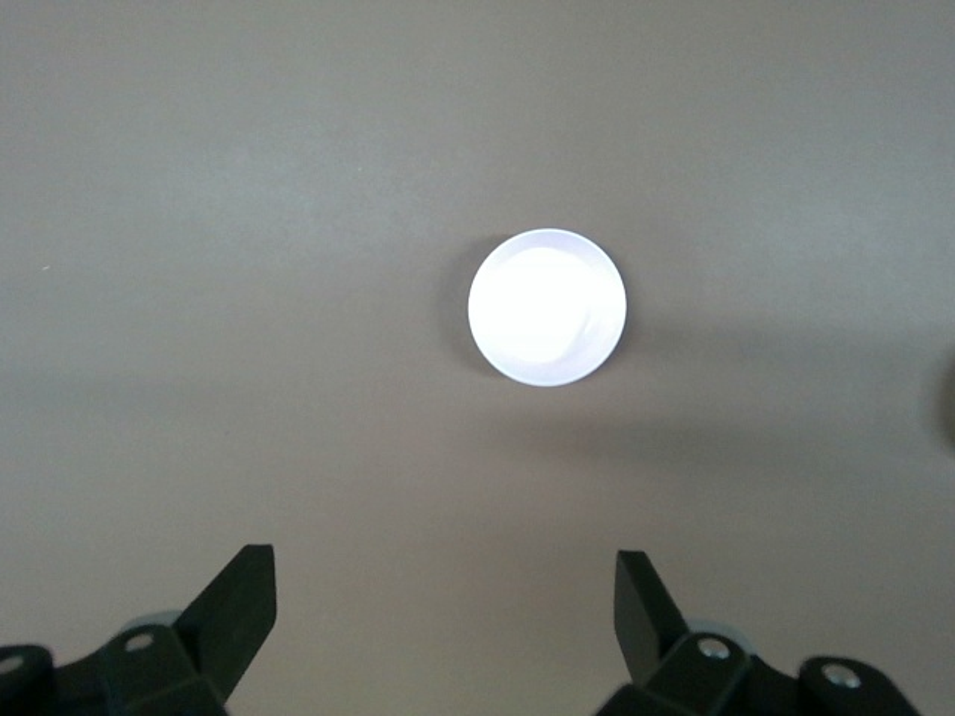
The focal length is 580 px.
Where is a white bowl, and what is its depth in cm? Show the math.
Position in the image: (548, 297)
Edge pixels: (547, 228), (547, 385)
Span in the image = 385 − 228 = 157 px
Real span ≈ 12.5 cm
Depth = focal length × real span / span in the image = 580 × 12.5 / 157 = 46.2 cm
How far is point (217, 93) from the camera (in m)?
0.47
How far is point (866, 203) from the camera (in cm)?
45.9
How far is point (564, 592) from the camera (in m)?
0.53
